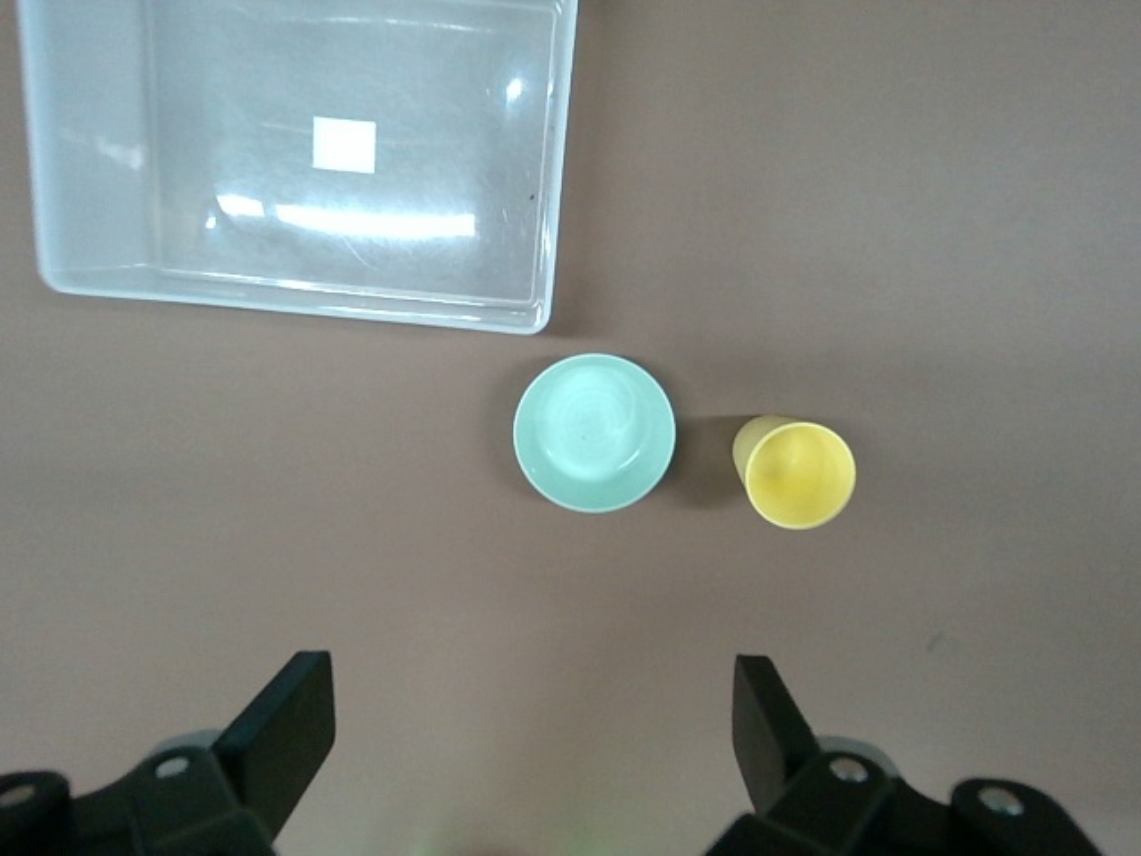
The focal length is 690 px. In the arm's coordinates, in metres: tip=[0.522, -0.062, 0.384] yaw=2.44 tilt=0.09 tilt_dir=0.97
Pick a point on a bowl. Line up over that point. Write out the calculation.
Bowl: at (594, 432)
Going straight down, the gripper lands at: (558, 426)
Error right in the image: about 0.029 m
Error up in the image: about -0.006 m
Image right, in the arm's axes = (cos(yaw), sin(yaw)) = (cos(2.44), sin(2.44)) = (-0.764, 0.645)
Image up, in the arm's axes = (-sin(yaw), cos(yaw)) = (-0.645, -0.764)
Move = error right * image right + error up * image up = 0.029 * (-0.764, 0.645) + (-0.006) * (-0.645, -0.764) = (-0.018, 0.023) m
New position = tip + move = (0.522, -0.062) + (-0.018, 0.023) = (0.504, -0.039) m
Distance to move = sqrt((-0.018)^2 + 0.023^2) = 0.029 m
Lined up to begin with (within 0.02 m)? 0.029 >= 0.02, so no
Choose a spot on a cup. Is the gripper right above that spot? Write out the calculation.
Cup: at (797, 471)
Going straight down, the gripper lands at: (558, 426)
Error right in the image: about 0.188 m
Error up in the image: about -0.038 m
Image right, in the arm's axes = (cos(yaw), sin(yaw)) = (cos(2.44), sin(2.44)) = (-0.764, 0.645)
Image up, in the arm's axes = (-sin(yaw), cos(yaw)) = (-0.645, -0.764)
Move = error right * image right + error up * image up = 0.188 * (-0.764, 0.645) + (-0.038) * (-0.645, -0.764) = (-0.119, 0.150) m
New position = tip + move = (0.522, -0.062) + (-0.119, 0.150) = (0.403, 0.088) m
Distance to move = sqrt((-0.119)^2 + 0.150^2) = 0.191 m
Lined up (within 0.02 m)? 0.191 >= 0.02, so no
